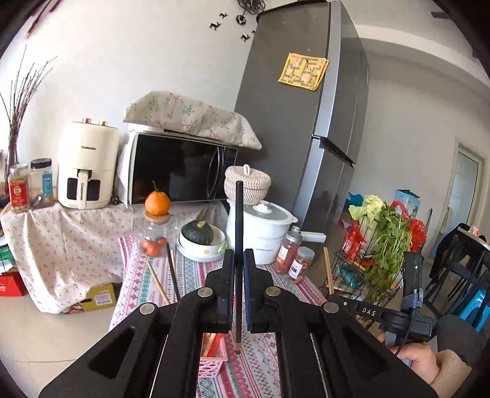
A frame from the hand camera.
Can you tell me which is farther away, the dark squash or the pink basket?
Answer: The dark squash.
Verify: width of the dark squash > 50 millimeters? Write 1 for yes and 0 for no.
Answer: 1
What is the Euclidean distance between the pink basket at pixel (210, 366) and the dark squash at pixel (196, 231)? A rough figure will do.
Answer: About 410 millimeters.
